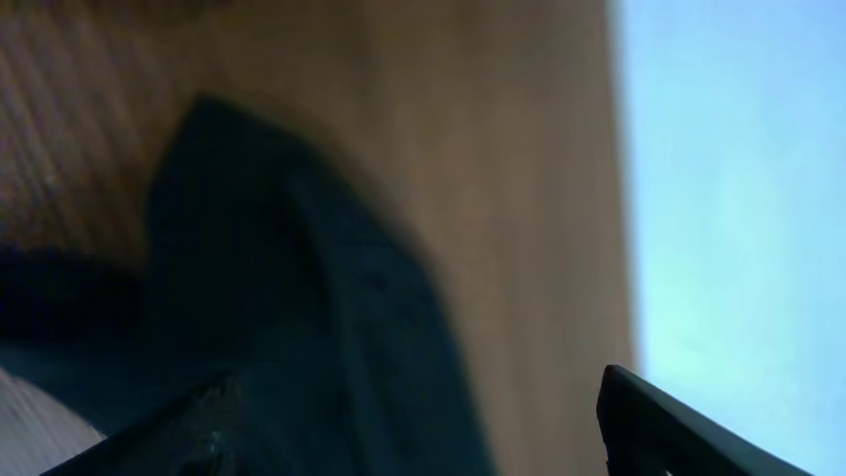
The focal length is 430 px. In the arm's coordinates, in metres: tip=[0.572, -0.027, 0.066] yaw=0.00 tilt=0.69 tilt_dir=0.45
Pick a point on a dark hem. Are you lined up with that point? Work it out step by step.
Dark hem: pixel (266, 266)
Spot straight below the gripper: (301, 306)
Error right in the picture ≈ -0.011 m
Error up in the picture ≈ 0.016 m
Picture right, in the arm's axes = (cos(yaw), sin(yaw)) = (cos(0.00), sin(0.00)) = (1.000, 0.000)
Picture up, in the arm's axes = (-sin(yaw), cos(yaw)) = (0.000, 1.000)
Move = error right · picture right + error up · picture up = -0.011 · (1.000, 0.000) + 0.016 · (0.000, 1.000) = (-0.011, 0.016) m
Target = tip + move = (0.572, -0.027) + (-0.011, 0.016) = (0.561, -0.011) m
Length of the move = √((-0.011)² + 0.016²) = 0.019 m
Lined up (within 0.02 m)? 0.019 < 0.02, so yes
